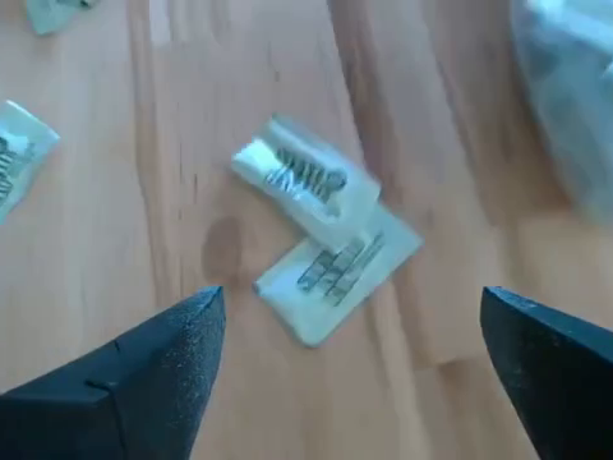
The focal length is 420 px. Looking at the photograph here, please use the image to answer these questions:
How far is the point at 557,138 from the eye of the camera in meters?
0.181

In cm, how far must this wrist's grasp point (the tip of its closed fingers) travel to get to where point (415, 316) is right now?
6.9

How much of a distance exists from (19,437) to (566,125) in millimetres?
204

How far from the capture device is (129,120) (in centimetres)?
19.9

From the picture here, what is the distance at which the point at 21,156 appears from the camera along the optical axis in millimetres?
196

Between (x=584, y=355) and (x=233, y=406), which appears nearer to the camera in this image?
(x=584, y=355)

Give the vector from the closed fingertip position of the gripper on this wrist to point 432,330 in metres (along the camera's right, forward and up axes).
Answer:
(0.038, 0.058, -0.022)

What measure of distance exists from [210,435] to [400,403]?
0.246ft

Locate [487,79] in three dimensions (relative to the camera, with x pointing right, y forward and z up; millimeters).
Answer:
(86, 195, 72)

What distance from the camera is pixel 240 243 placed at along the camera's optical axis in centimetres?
18.0

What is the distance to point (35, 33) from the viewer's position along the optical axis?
8.48 inches

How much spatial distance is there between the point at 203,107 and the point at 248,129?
0.082 ft

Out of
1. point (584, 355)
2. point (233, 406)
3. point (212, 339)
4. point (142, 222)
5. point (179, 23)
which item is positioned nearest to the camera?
point (584, 355)

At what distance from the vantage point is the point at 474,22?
204 millimetres

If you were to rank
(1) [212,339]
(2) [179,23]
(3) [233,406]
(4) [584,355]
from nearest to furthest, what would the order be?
(4) [584,355] → (1) [212,339] → (3) [233,406] → (2) [179,23]

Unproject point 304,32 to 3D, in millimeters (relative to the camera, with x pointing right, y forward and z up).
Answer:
(-1, 207, 99)

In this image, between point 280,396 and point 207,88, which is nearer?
point 280,396

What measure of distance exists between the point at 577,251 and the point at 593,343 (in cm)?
12.0

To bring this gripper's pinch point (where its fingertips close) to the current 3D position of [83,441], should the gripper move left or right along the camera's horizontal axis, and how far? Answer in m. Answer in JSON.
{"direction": "left", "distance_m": 0.042}

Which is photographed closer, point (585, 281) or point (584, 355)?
point (584, 355)

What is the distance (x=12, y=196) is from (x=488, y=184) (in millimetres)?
216

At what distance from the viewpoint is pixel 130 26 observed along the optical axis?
0.700 ft

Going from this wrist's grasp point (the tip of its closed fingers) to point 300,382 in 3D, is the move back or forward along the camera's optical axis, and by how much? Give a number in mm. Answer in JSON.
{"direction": "forward", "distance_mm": 55}

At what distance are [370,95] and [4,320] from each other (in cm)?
19.0

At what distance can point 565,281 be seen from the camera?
169mm

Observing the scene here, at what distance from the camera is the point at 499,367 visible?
3.80 inches

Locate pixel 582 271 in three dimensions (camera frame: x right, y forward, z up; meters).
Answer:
(0.116, 0.169, -0.017)
